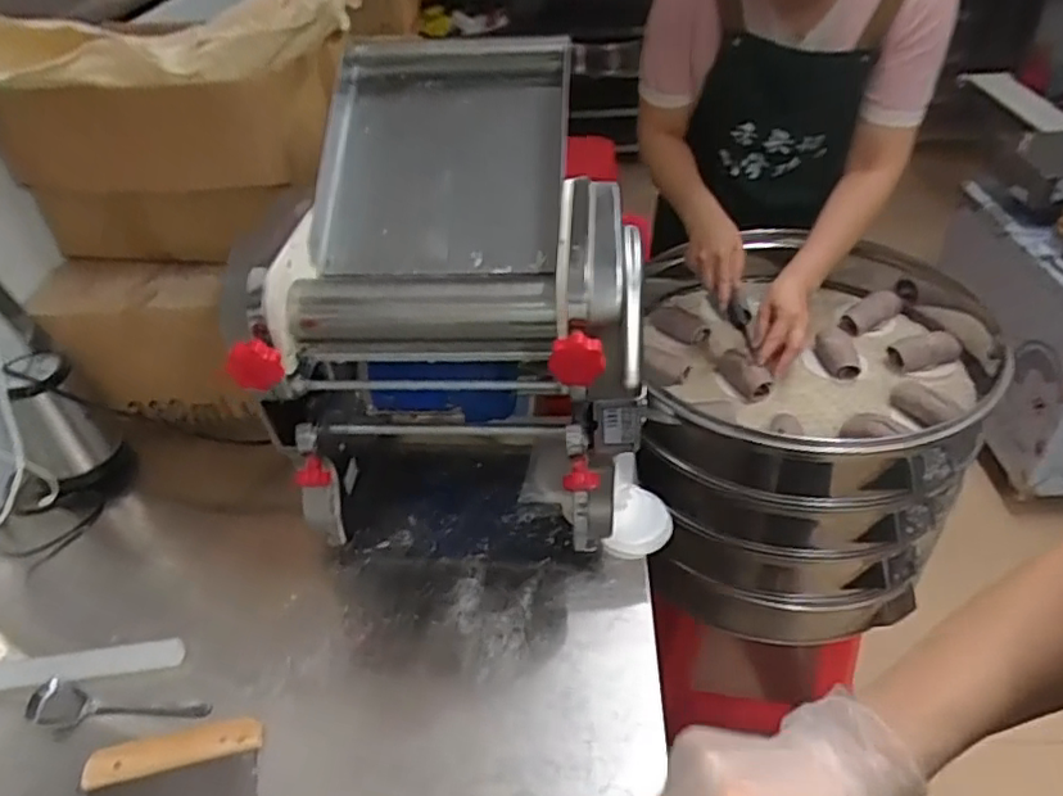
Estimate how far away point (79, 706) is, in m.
0.678
